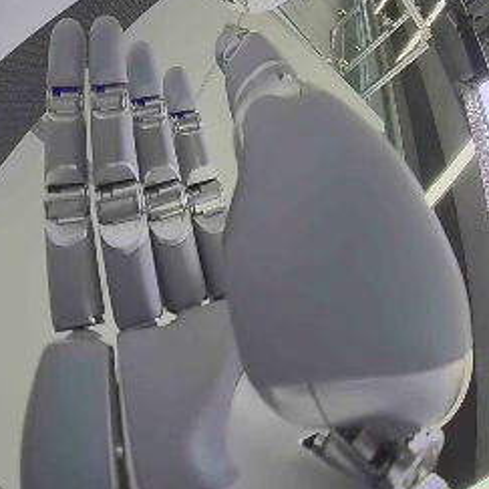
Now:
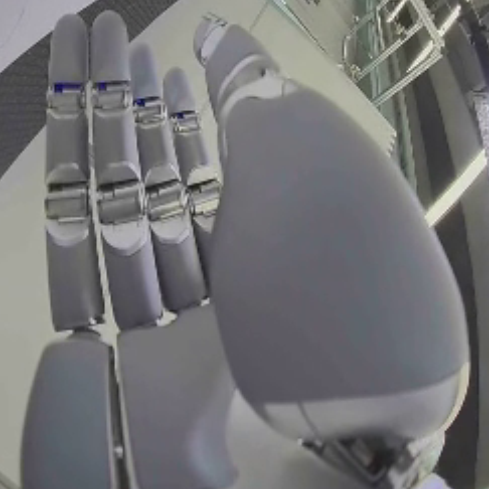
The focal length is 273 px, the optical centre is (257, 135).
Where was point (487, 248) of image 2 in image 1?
[479, 237]
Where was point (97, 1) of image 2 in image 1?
[67, 9]
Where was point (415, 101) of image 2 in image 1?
[403, 92]
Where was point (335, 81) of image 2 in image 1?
[328, 76]
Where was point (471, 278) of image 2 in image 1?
[464, 267]
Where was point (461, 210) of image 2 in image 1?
[452, 199]
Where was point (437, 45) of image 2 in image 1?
[424, 35]
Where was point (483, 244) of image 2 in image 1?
[475, 232]
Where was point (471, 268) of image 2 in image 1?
[464, 257]
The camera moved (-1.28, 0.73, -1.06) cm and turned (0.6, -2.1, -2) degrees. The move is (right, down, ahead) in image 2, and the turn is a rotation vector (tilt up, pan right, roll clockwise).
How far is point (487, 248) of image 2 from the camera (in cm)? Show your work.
Same point in image 1: (479, 237)
Lens distortion: too large to triangulate
Depth ~ 133.4 cm
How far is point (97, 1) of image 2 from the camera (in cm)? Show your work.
Same point in image 1: (67, 9)
Lens distortion: too large to triangulate
Depth ~ 23.7 cm
